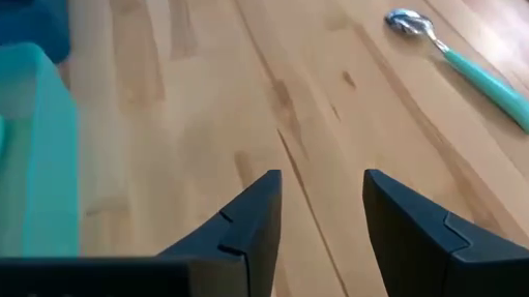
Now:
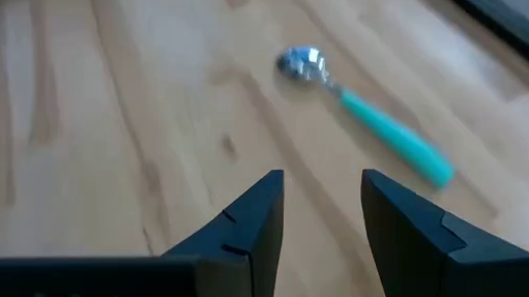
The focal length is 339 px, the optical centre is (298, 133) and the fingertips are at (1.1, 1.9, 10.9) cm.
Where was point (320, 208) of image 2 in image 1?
[428, 134]
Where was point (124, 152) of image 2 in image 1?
[256, 72]
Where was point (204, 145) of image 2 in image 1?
[326, 76]
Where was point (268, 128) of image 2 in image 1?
[381, 70]
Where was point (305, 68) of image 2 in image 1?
[411, 27]
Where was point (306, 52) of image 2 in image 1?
[411, 14]
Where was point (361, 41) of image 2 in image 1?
[458, 12]
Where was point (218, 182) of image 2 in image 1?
[343, 104]
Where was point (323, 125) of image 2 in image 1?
[428, 73]
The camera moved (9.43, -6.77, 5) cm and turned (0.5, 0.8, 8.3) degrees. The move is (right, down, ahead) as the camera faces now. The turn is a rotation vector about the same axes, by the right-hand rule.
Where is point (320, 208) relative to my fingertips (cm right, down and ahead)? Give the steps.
Match in image 1: (428, 134)
Lens distortion: small
With the camera's turn undone = (428, 134) rotated by (-0.5, -0.8, -8.3) degrees = (422, 119)
Shift in x = 422 − 320 = 102 px
Pixels from centre = 422 − 298 = 124 px
Depth = (focal length × move right − pixels from centre × move ahead) / shift = (339 × 9.43 − 124 × 5) / 102 = (3196.77 − 620) / 102 = 2576.77 / 102 = 25.3 cm
Right of the camera = (x − centre x) × depth / focal length = (320 − 298) × 25.3 / 339 = 1.6 cm
Down from the camera = (y − centre y) × depth / focal length = (208 − 133) × 25.3 / 339 = 5.6 cm
Offset = (right, down, depth) − fingertips = (1.6, 5.6, 25.3) − (1.1, 1.9, 10.9) = (0.5, 3.7, 14.4) cm
Would closing now pinch that exact spot? no
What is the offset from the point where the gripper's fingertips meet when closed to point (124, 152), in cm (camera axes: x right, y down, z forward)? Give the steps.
Match in image 1: (256, 72)
Lens distortion: small
With the camera's turn undone = (256, 72) rotated by (-0.5, -0.8, -8.3) degrees = (243, 82)
Shift in x = 243 − 124 = 119 px
Pixels from centre = 243 − 298 = -55 px
Depth = (focal length × move right − pixels from centre × move ahead) / shift = (339 × 9.43 − (-55) × 5) / 119 = (3196.77 − (-275)) / 119 = 3471.77 / 119 = 29.2 cm
Right of the camera = (x − centre x) × depth / focal length = (124 − 298) × 29.2 / 339 = -15.0 cm
Down from the camera = (y − centre y) × depth / focal length = (152 − 133) × 29.2 / 339 = 1.6 cm
Offset = (right, down, depth) − fingertips = (-15.0, 1.6, 29.2) − (1.1, 1.9, 10.9) = (-16.1, -0.3, 18.3) cm
Would closing now pinch that exact spot? no
